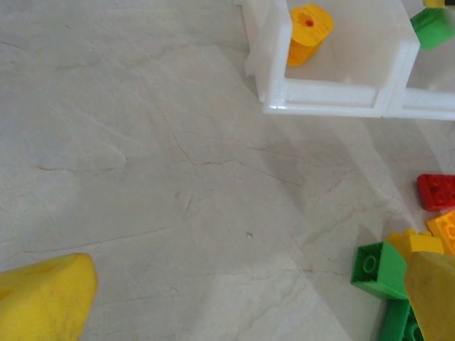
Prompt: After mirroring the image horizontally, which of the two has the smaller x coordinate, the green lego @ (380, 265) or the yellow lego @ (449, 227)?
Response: The yellow lego.

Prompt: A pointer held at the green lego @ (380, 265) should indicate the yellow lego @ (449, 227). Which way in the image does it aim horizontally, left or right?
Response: Right.

